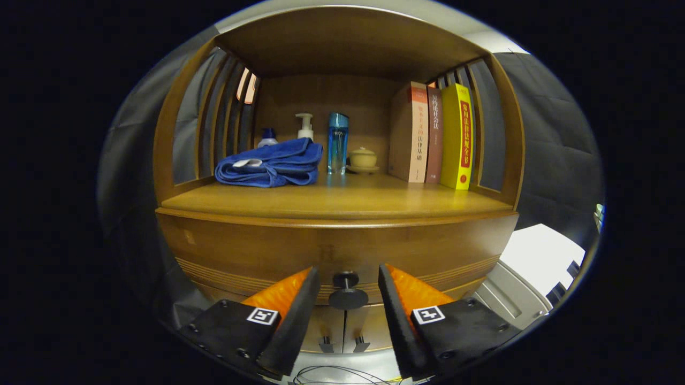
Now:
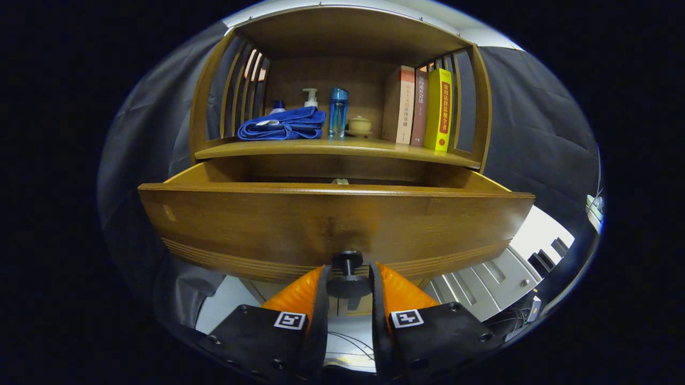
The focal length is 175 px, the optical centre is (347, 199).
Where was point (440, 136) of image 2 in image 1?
[461, 171]
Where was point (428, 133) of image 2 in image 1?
[446, 168]
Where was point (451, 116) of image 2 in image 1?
[473, 144]
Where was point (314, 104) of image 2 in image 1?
[309, 133]
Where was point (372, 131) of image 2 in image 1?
[378, 166]
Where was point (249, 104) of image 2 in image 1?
[233, 133]
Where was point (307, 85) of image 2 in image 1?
[301, 109]
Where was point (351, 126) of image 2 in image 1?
[353, 161]
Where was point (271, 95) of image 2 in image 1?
[260, 121]
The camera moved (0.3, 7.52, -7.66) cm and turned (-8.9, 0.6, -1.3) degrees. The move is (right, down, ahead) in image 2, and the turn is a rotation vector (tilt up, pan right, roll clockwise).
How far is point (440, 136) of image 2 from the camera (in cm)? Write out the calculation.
In image 1: (461, 171)
Lens distortion: too large to triangulate
Depth ≈ 37.2 cm
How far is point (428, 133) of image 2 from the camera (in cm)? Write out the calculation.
In image 1: (446, 168)
Lens distortion: too large to triangulate
Depth ≈ 40.9 cm
